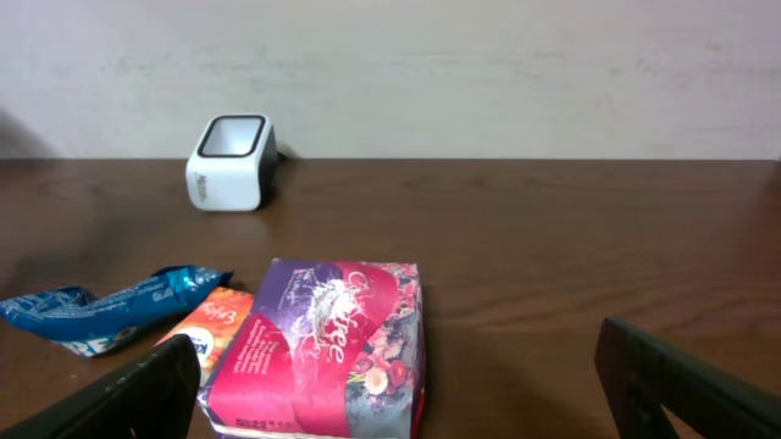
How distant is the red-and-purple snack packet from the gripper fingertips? 140 millimeters
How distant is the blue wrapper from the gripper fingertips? 276 millimeters
